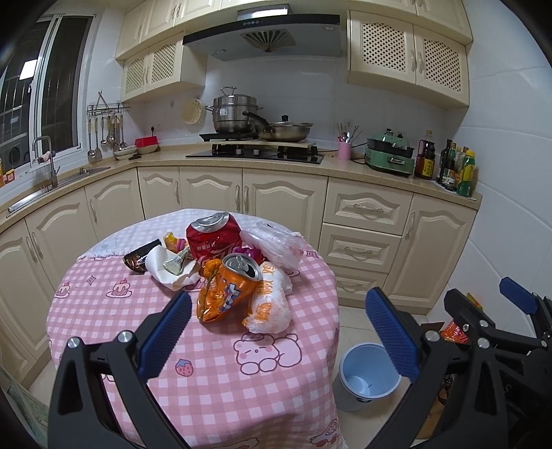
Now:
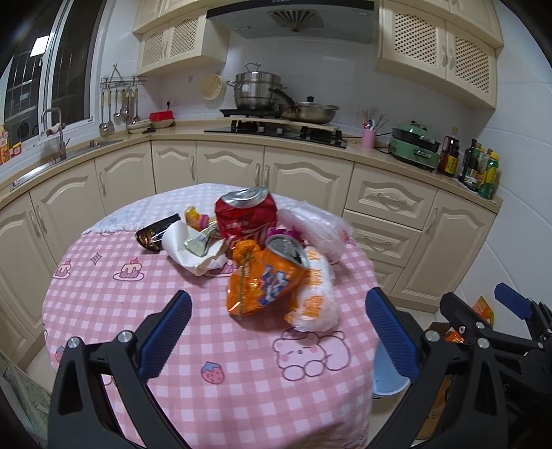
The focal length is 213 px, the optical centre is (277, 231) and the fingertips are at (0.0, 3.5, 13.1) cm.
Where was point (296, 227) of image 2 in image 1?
[255, 246]
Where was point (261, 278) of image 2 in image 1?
[224, 291]
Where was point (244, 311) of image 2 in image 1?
[207, 317]
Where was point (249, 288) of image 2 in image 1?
[216, 299]
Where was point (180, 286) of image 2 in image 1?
[161, 300]
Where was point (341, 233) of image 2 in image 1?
[292, 248]
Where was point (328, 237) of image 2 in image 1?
[279, 252]
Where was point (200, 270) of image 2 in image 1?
[176, 286]
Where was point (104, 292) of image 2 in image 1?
[98, 307]
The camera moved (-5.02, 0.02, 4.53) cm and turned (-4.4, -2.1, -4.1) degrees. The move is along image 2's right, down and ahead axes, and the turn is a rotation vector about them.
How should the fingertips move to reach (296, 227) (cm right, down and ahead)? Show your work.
In image 1: (255, 246)
Lens distortion: small
Without the rotation = (255, 246) rotated by (4.4, 2.1, 4.1) degrees = (262, 228)
Parallax in x = 262 − 296 = -34 px
Pixels from centre = 262 − 277 = -15 px
Depth = (focal length × move right − pixels from centre × move ahead) ÷ parallax = (213 × (-5.02) − (-15) × 4.53) ÷ (-34) = (-1069.26 − (-67.95)) ÷ (-34) = -1001.31 ÷ (-34) = 29.5 cm
Right of the camera ≈ 2.6 cm
Down from the camera ≈ -0.4 cm
From the fingertips = (right, down, depth) − fingertips = (2.6, -0.4, 29.5) − (0.0, 3.5, 13.1) = (2.6, -3.9, 16.4) cm
Between the fingers? no
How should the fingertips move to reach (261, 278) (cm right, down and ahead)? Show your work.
In image 1: (224, 291)
Lens distortion: too large to triangulate
Depth by eye ≈ 21.4 cm
Right of the camera ≈ -1.7 cm
Down from the camera ≈ 4.9 cm
From the fingertips = (right, down, depth) − fingertips = (-1.7, 4.9, 21.4) − (0.0, 3.5, 13.1) = (-1.7, 1.4, 8.3) cm
Between the fingers? no
